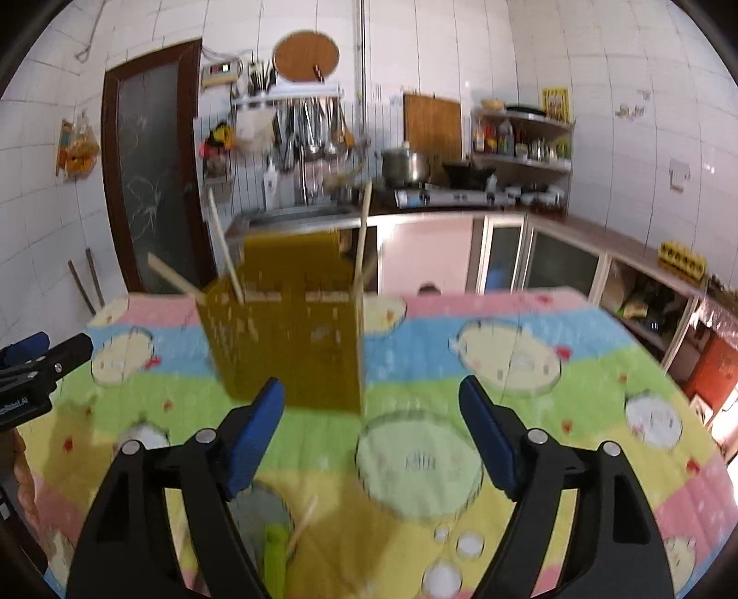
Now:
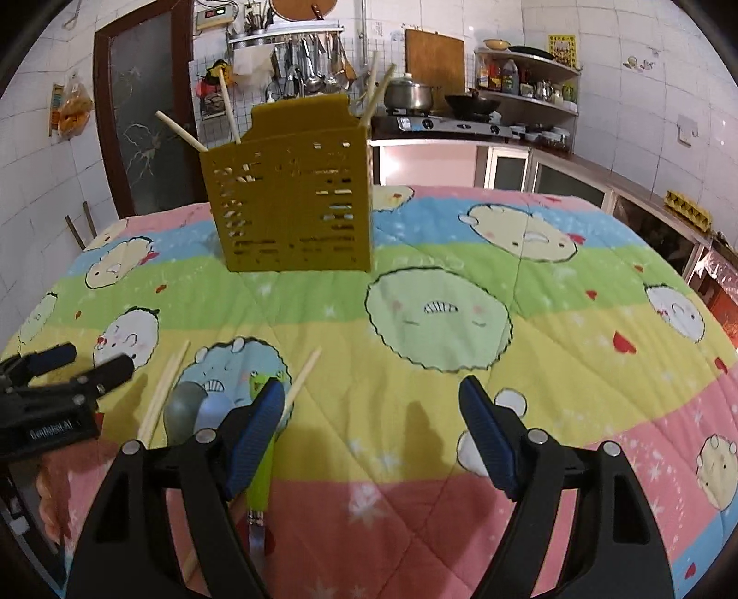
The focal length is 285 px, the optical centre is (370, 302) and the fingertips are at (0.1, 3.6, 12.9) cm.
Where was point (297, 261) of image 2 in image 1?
[294, 401]
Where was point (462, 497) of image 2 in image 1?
out of view
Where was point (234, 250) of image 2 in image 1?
[234, 382]
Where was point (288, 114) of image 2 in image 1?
[282, 249]
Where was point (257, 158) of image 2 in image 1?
[253, 314]
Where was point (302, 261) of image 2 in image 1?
[298, 402]
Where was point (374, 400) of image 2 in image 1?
[360, 544]
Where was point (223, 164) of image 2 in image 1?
[220, 316]
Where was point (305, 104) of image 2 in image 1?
[299, 244]
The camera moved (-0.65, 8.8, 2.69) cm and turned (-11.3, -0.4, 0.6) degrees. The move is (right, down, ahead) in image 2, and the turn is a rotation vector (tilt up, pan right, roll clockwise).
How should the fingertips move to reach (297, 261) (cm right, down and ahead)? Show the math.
In image 1: (294, 401)
Lens distortion: too large to triangulate
Estimated depth ≈ 26.1 cm
Right of the camera ≈ -6.9 cm
Down from the camera ≈ -3.9 cm
Offset = (right, down, depth) - fingertips = (-6.9, -3.9, 26.1) - (0.1, 3.6, 12.9) = (-7.0, -7.5, 13.2) cm
Between the fingers? no
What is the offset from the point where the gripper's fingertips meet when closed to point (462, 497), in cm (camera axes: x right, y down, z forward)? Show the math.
In image 1: out of view, so can't triangulate
Estimated depth ≈ 11.0 cm
Right of the camera ≈ 4.5 cm
Down from the camera ≈ 9.6 cm
Offset = (right, down, depth) - fingertips = (4.5, 9.6, 11.0) - (0.1, 3.6, 12.9) = (4.4, 6.0, -1.9) cm
Between the fingers? no
